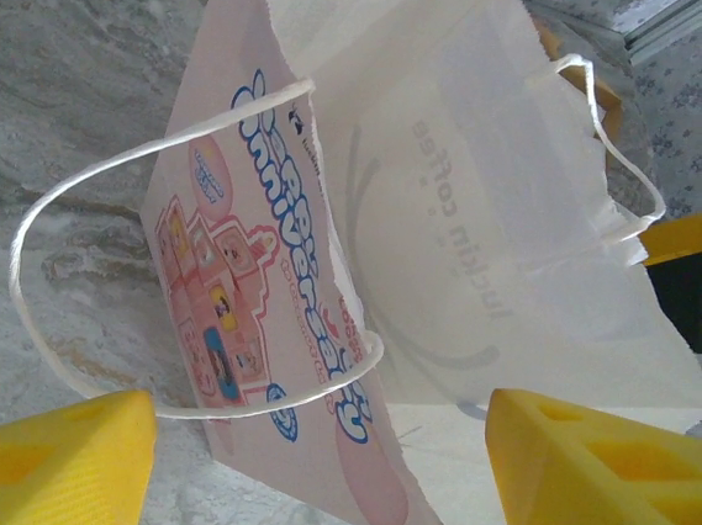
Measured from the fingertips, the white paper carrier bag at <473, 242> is 17.4 cm away.
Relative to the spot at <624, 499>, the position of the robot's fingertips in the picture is higher.
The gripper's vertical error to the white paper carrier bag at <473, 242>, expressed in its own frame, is 3.6 cm down.
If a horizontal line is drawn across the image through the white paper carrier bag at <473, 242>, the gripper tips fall below it.
